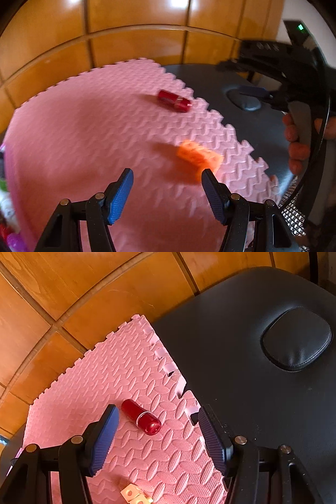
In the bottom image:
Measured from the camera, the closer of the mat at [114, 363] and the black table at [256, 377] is the black table.
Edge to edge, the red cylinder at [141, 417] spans 2.6 cm.
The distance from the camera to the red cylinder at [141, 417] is 20.6 cm.
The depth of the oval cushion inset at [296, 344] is 19.4 cm.
